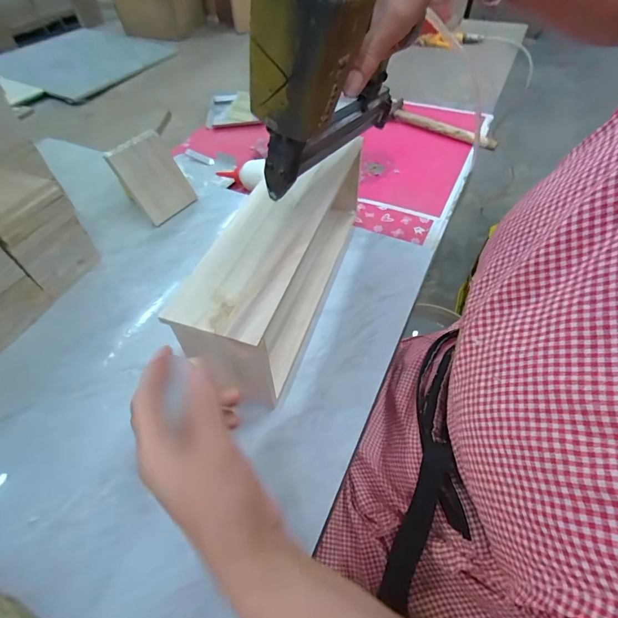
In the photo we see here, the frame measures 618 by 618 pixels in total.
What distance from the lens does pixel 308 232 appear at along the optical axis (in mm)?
351

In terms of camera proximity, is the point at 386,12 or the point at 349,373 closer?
the point at 386,12

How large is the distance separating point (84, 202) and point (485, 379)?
0.643 m

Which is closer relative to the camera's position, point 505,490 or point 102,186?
point 505,490

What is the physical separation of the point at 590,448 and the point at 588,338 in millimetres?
46

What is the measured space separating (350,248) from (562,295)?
36.1 cm

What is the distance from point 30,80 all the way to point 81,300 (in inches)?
36.28

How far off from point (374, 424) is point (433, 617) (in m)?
0.163

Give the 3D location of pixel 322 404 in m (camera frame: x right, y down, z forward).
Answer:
(0.014, 0.100, 0.373)

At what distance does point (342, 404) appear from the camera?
37.4 cm

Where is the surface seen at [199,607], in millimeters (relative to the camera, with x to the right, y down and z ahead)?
(-84, 228, 274)

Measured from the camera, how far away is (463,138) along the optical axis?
715 millimetres

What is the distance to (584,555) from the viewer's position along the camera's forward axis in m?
0.128

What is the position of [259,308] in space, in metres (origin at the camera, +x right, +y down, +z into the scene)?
(-0.040, 0.000, 0.292)

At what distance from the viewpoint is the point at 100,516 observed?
0.311 metres

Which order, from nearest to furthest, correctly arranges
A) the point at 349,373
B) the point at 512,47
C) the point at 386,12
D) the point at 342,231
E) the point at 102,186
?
the point at 386,12, the point at 349,373, the point at 342,231, the point at 102,186, the point at 512,47

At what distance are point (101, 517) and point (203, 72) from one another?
1122 millimetres

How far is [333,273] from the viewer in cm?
48.6

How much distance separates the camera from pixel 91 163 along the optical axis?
636mm

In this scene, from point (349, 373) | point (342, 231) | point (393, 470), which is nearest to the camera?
point (393, 470)

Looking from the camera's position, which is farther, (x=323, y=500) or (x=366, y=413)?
(x=366, y=413)

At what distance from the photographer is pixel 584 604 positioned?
0.130 m

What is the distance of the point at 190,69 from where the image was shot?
1.035 metres
